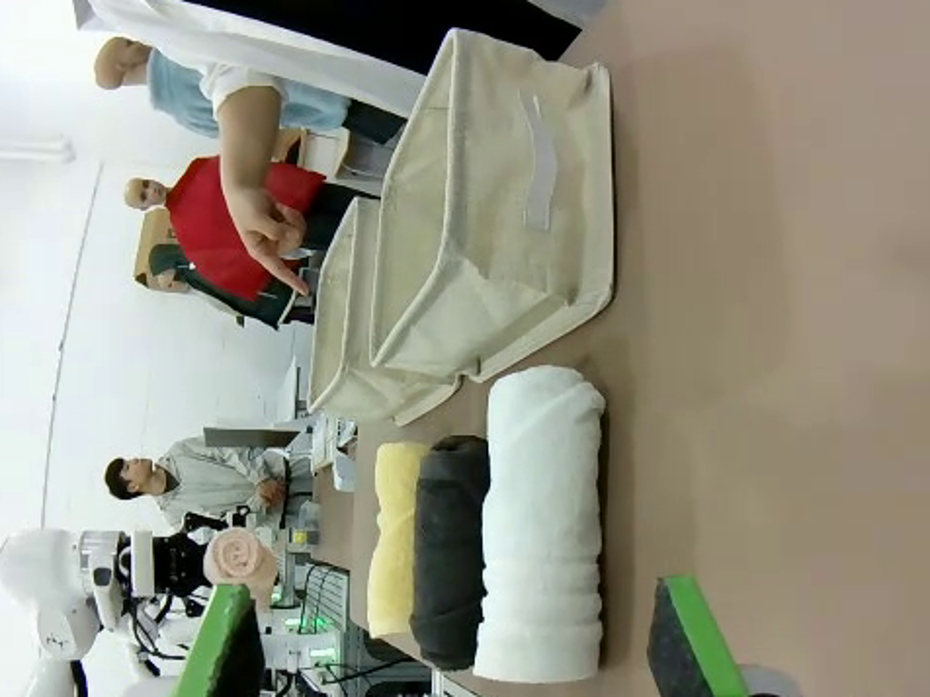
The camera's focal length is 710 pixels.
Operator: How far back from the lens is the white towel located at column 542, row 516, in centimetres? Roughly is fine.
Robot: 44 centimetres
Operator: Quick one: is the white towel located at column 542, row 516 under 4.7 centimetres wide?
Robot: no
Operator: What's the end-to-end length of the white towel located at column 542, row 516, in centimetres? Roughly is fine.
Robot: 21 centimetres
